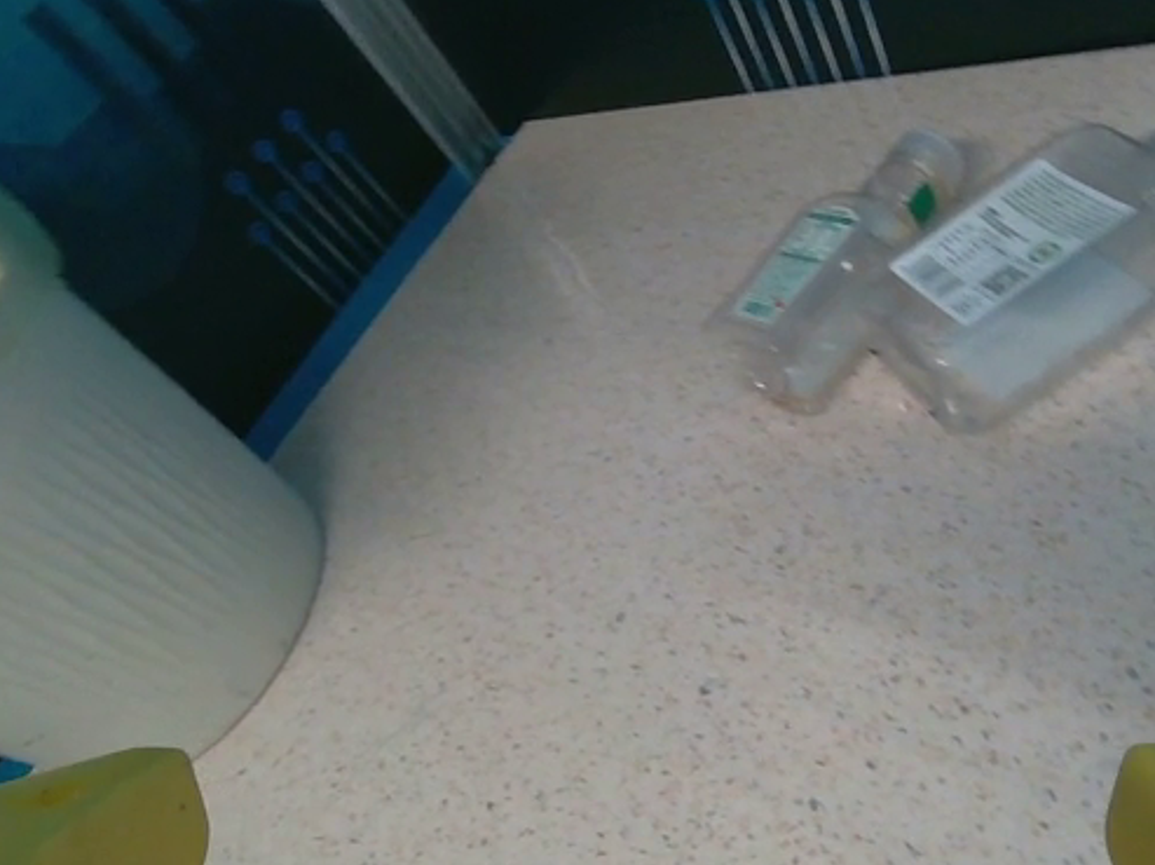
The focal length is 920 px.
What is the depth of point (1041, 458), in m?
0.39
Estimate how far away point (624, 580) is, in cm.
46.0
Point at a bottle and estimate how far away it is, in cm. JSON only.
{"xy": [1095, 230], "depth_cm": 37.4}
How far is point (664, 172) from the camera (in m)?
0.67
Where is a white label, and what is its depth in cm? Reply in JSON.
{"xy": [1043, 214], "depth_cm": 39.6}
